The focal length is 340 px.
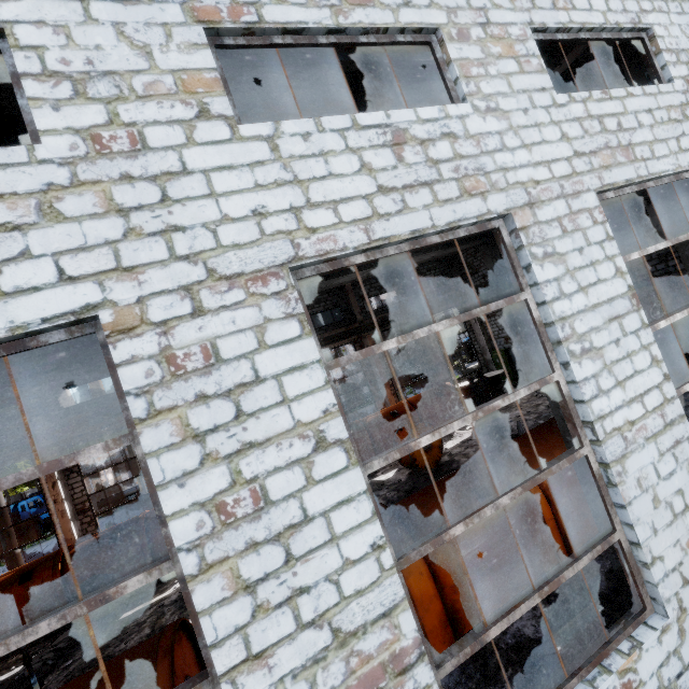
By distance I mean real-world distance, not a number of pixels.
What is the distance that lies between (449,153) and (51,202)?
13.1 ft

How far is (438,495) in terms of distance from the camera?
7.27 m

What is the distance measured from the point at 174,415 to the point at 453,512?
19.9 feet

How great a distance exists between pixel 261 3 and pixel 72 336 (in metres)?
3.85

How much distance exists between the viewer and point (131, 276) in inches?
113

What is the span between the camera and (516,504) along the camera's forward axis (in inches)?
277

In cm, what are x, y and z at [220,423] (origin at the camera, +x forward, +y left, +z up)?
(289, 104, -66)

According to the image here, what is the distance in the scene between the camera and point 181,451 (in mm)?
2775

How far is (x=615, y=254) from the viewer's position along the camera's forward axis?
15.4ft

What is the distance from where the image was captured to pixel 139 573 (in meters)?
2.72

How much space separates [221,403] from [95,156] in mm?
2343

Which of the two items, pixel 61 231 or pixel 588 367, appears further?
pixel 588 367

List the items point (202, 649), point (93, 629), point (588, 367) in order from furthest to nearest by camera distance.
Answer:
1. point (93, 629)
2. point (588, 367)
3. point (202, 649)

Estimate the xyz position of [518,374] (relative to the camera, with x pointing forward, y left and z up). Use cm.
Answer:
(2319, -1170, -199)

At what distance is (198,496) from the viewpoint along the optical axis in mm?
2764

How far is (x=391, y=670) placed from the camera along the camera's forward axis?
3.01 metres

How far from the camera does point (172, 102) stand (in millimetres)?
3184

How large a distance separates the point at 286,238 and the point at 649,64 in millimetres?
7436

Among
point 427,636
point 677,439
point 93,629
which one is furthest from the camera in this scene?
point 93,629

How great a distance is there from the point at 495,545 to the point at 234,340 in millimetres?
6631

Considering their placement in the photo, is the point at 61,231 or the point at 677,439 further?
the point at 677,439

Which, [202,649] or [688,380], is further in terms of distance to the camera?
[688,380]

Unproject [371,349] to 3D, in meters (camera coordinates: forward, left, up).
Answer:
(3.57, -0.28, -0.05)
